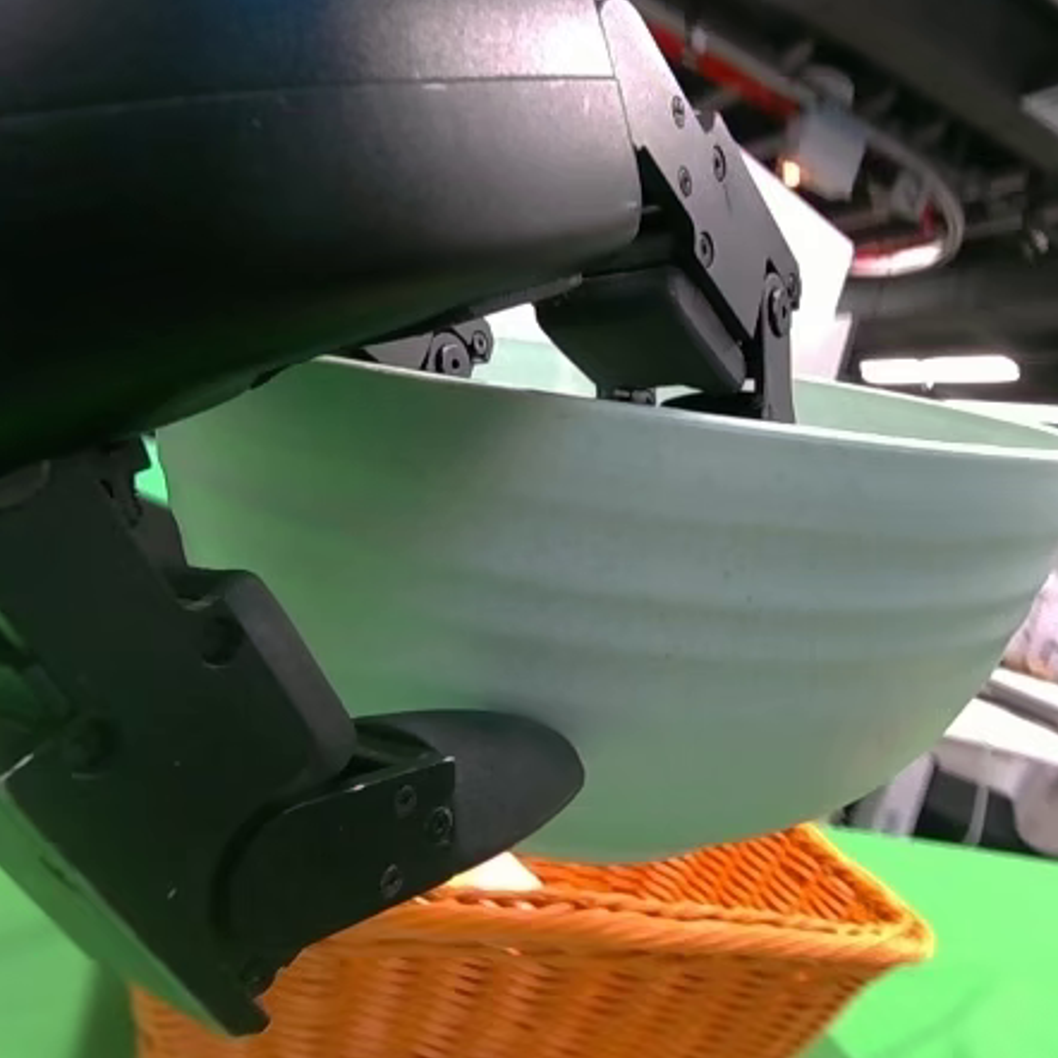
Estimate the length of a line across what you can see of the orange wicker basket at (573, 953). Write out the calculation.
Actual size ~ 26.1 cm
Opposite edges: (138, 1031), (928, 931)
Size in pixels = sqrt((928 - 138)**2 + (1031 - 931)**2) = 796 px
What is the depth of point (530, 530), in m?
0.102
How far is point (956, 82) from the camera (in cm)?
379.9
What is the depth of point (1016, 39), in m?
3.713
